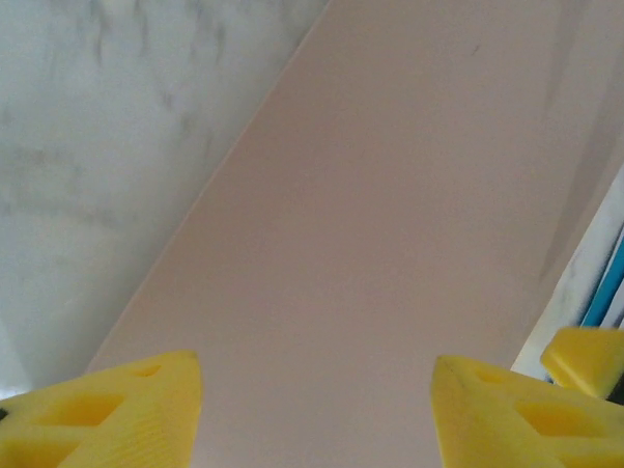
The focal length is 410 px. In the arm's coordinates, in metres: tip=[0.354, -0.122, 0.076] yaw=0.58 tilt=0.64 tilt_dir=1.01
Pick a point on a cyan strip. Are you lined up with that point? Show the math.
Cyan strip: at (620, 272)
Spot straight below the gripper: (220, 289)
Error right in the image ≈ 0.331 m
Error up in the image ≈ -0.051 m, ignoring height (the point only appears above the landing spot because of the viewpoint)
Image right, in the arm's axes = (cos(yaw), sin(yaw)) = (cos(0.58), sin(0.58)) = (0.836, 0.548)
Image up, in the arm's axes = (-sin(yaw), cos(yaw)) = (-0.548, 0.836)
Move = error right × image right + error up × image up = 0.331 × (0.836, 0.548) + (-0.051) × (-0.548, 0.836) = (0.305, 0.139) m
New position = tip + move = (0.354, -0.122) + (0.305, 0.139) = (0.659, 0.017) m
Distance to move = √(0.305² + 0.139²) = 0.335 m
Lined up (within 0.02 m)? 0.335 ≥ 0.02, so no
